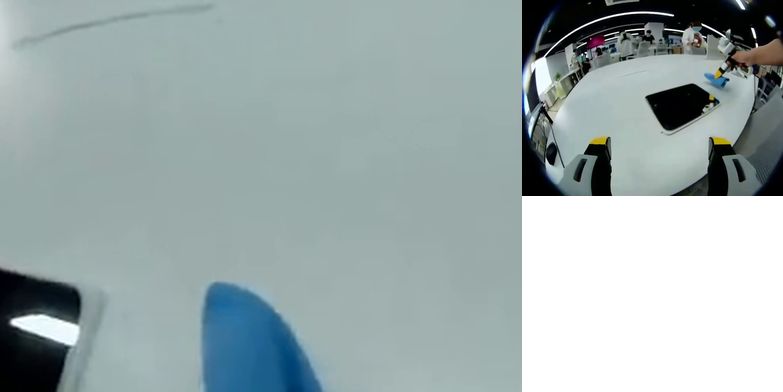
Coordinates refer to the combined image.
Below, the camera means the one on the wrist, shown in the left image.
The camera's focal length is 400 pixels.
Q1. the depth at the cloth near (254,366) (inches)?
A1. 4.4

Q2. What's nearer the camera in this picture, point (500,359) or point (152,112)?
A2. point (500,359)

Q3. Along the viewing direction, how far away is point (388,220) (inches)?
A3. 7.6

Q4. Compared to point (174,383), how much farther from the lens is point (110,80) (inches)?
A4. 5.8

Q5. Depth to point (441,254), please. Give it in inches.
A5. 7.0

